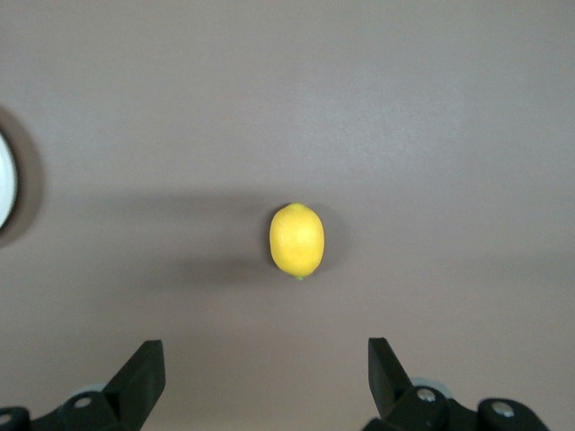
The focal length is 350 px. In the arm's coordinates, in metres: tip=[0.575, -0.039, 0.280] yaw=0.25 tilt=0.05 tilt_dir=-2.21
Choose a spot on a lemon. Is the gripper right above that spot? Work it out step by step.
Lemon: pixel (296, 229)
Going straight down, the gripper lands at: (285, 240)
Offset right in the picture ≈ 0.012 m
Offset up in the picture ≈ 0.012 m
Picture right, in the arm's axes = (cos(yaw), sin(yaw)) = (cos(0.25), sin(0.25)) = (0.969, 0.247)
Picture up, in the arm's axes = (-sin(yaw), cos(yaw)) = (-0.247, 0.969)
Move = offset right × picture right + offset up × picture up = 0.012 × (0.969, 0.247) + 0.012 × (-0.247, 0.969) = (0.009, 0.015) m
Target = tip + move = (0.575, -0.039) + (0.009, 0.015) = (0.584, -0.024) m
Length of the move = √(0.009² + 0.015²) = 0.017 m
Lined up (within 0.02 m)? 0.017 < 0.02, so yes
